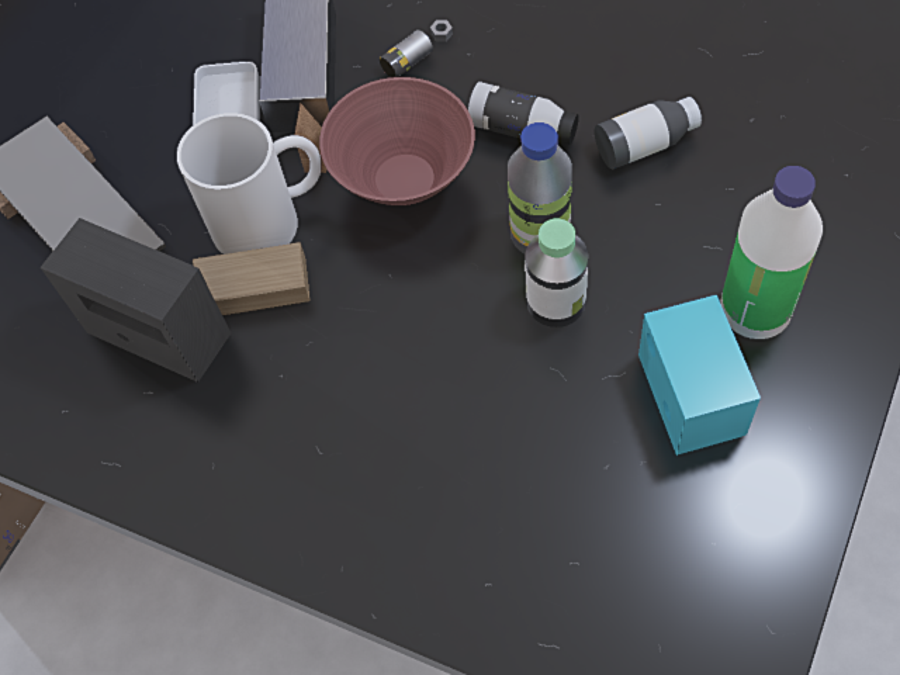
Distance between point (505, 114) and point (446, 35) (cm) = 14.4 centimeters
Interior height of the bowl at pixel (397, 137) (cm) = 6.2 centimeters
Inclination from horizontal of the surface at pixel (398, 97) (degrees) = 60°
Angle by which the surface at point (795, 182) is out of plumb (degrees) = 90°
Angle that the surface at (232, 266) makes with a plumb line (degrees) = 90°
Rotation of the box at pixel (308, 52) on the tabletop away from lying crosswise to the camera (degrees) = 88°
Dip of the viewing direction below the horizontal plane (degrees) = 61°
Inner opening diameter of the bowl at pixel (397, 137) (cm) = 13.5 centimeters
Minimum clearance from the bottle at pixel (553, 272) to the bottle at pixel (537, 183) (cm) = 2.1 centimeters
